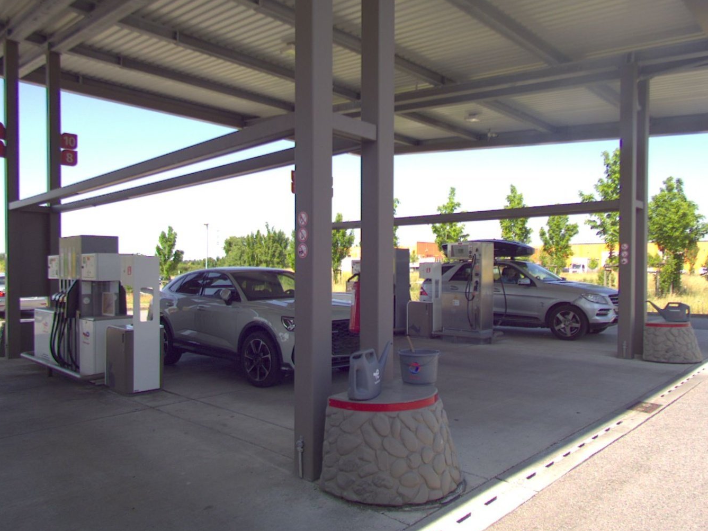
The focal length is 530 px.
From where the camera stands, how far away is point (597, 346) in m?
10.3

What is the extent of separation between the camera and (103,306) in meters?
7.20

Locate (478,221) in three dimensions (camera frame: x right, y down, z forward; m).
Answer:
(2.64, -0.92, 11.44)

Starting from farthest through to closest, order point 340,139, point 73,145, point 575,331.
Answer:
1. point 575,331
2. point 73,145
3. point 340,139

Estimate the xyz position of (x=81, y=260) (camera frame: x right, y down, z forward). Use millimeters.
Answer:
(-3693, -62, 6980)

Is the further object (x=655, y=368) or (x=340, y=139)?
(x=655, y=368)

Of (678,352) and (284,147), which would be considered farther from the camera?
(678,352)

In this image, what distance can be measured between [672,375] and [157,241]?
3736 centimetres

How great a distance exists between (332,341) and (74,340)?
370 cm

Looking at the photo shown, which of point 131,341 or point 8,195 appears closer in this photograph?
point 131,341

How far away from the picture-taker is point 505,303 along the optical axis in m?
12.1

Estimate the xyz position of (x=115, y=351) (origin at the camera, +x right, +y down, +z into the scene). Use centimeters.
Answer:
(-288, 101, 624)

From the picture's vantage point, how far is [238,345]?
693 centimetres

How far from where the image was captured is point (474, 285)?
41.6ft

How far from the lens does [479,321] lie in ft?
35.1

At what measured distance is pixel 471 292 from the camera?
12644mm

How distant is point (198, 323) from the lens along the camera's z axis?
24.9 ft

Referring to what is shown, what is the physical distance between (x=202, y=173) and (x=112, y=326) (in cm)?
252

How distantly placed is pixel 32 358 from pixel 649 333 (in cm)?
1021

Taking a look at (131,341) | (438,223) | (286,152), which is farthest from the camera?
(438,223)

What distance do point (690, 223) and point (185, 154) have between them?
2551cm

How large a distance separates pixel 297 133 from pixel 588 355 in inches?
293

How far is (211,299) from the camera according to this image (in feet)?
25.0
